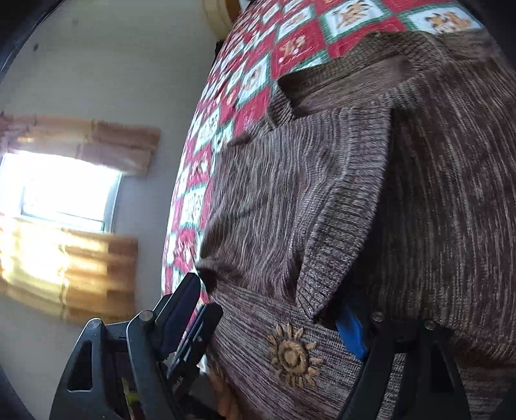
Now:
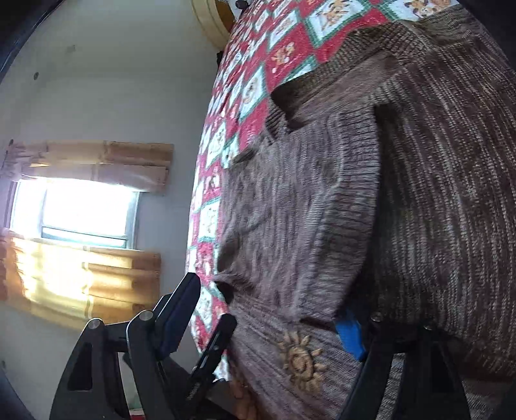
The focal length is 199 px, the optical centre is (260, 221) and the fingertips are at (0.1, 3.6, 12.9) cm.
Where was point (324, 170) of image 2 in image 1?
[330, 161]
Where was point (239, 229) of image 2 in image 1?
[228, 214]
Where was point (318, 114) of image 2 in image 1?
[326, 104]
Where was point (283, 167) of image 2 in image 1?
[285, 153]
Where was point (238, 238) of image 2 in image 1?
[227, 224]
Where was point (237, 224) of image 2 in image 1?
[226, 208]
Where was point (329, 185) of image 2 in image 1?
[333, 176]
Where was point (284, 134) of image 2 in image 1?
[288, 121]
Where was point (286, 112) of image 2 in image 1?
[291, 100]
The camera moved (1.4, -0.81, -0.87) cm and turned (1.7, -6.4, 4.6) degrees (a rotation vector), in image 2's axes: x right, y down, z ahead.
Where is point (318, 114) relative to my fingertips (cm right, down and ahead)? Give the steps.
Same point in image 1: (326, 104)
Lens distortion: too large to triangulate
Estimated depth ≈ 14.1 cm
Right of the camera ≈ 4.8 cm
Down from the camera ≈ -8.8 cm
From the fingertips = (right, down, depth) - fingertips = (4.8, -8.8, 14.1) - (0.1, 3.6, 12.9) = (4.7, -12.4, 1.2) cm
Would the fingertips close on that exact spot? no
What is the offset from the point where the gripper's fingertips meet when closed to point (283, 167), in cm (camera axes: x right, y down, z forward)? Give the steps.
Same point in image 1: (285, 153)
Lens distortion: small
Corrected for the turn = (285, 153) rotated by (-1.7, 6.4, -4.6) degrees = (302, 156)
Shift in x = 302 - 283 = 19 px
Pixels from centre = 302 - 260 = 42 px
Depth = (focal length × move right - pixels from centre × move ahead) / shift = (199 × 1.4 - 42 × (-0.87)) / 19 = (278.6 - (-36.54)) / 19 = 315.14 / 19 = 16.6 cm
Right of the camera ≈ 2.0 cm
Down from the camera ≈ -4.7 cm
From the fingertips = (right, down, depth) - fingertips = (2.0, -4.7, 16.6) - (0.1, 3.6, 12.9) = (1.9, -8.3, 3.7) cm
Would the fingertips close on that exact spot? no
